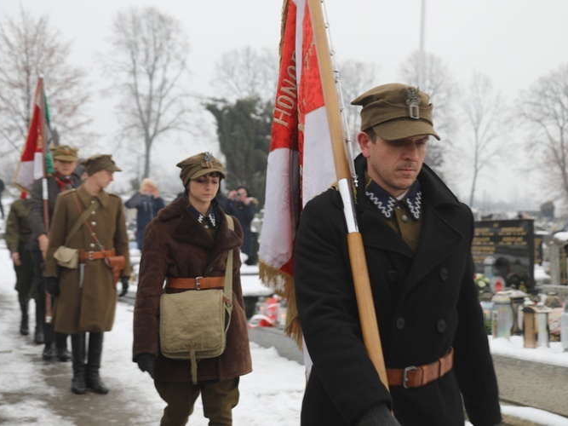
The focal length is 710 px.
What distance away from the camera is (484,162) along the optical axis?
52.8 meters

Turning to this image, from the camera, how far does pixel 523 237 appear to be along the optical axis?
11692 millimetres

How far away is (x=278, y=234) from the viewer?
3409 millimetres

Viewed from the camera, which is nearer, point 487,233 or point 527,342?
point 527,342

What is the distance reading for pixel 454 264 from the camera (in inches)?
95.5

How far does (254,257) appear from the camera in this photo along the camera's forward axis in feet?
53.6

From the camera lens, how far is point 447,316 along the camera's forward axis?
2.41m

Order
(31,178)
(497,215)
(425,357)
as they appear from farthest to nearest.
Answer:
(497,215)
(31,178)
(425,357)

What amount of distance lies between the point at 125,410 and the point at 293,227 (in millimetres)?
3437

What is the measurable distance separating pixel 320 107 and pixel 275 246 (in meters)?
0.75

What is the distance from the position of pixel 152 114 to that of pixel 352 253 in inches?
1948

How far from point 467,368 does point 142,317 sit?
219cm

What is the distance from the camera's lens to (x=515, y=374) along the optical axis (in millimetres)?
5676

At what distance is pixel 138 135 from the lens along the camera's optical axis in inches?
1983

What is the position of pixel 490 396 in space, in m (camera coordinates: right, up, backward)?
(0.75, -0.67, -2.57)

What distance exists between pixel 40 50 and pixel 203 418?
29045 mm

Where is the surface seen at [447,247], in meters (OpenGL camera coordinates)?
(0.55, -0.12, -2.40)

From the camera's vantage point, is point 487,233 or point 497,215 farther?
point 497,215

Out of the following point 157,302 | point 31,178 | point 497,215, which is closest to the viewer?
point 157,302

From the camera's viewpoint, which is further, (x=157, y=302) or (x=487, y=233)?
(x=487, y=233)

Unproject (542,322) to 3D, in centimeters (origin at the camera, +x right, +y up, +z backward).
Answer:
(218, -92, -597)

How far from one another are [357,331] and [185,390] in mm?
2290

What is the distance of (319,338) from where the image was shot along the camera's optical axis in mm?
2221
